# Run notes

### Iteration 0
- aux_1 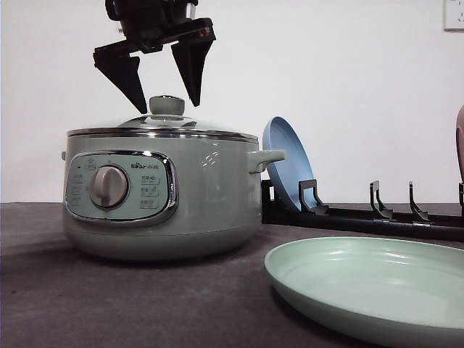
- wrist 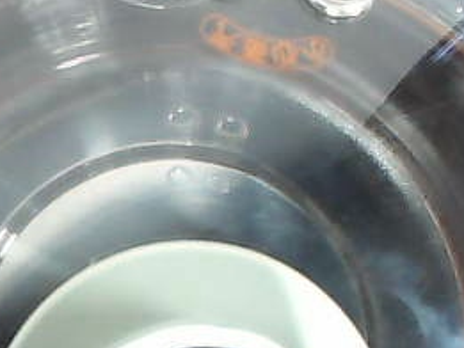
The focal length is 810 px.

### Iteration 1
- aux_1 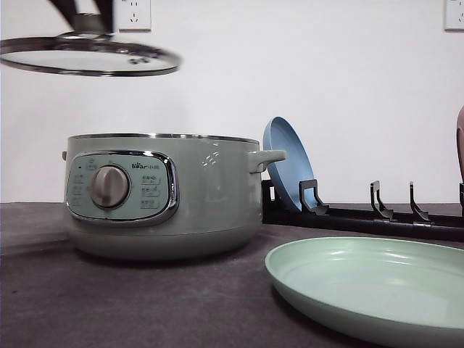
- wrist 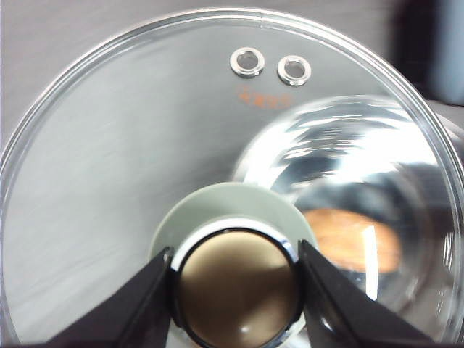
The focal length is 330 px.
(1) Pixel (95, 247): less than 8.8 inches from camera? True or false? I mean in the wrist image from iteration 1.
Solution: false
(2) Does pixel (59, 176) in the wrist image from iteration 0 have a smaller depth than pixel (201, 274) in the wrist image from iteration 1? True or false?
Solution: false
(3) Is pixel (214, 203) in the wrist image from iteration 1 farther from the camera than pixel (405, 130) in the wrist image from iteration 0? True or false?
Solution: false
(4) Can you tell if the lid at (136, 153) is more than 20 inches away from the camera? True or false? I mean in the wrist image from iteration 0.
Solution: false
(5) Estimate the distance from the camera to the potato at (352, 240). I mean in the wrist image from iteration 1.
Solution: 14.0 inches
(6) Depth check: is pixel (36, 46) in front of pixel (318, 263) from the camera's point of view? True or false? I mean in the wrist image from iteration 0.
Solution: true
